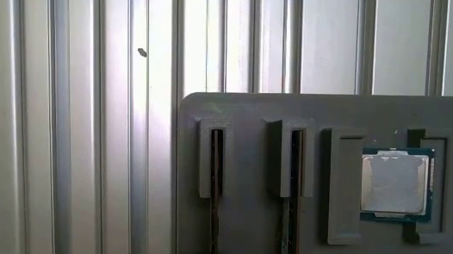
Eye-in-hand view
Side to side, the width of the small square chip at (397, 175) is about 0.03 m.
